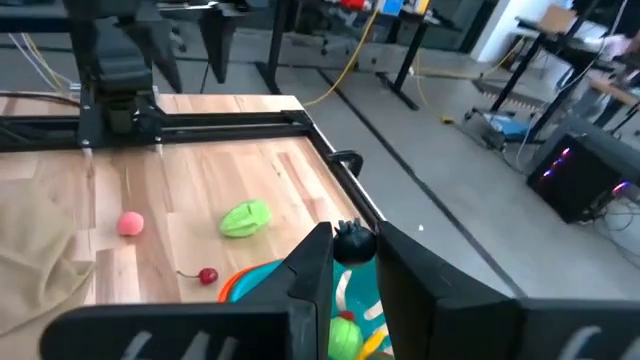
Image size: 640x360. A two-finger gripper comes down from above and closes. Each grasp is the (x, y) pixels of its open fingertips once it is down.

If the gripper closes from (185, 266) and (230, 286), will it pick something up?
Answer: No

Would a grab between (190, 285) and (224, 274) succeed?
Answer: Yes

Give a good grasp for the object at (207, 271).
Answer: [[202, 267], [212, 291]]

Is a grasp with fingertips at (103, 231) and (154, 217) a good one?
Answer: Yes

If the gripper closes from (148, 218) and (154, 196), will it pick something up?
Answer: No

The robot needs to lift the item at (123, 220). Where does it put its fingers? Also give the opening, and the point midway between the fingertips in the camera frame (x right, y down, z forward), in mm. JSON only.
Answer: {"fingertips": [[112, 229], [149, 229]], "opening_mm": 44, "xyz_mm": [-268, 68, 443]}

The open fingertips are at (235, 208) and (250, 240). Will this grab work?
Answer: Yes

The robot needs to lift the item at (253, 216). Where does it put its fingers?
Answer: [[235, 203], [258, 243]]

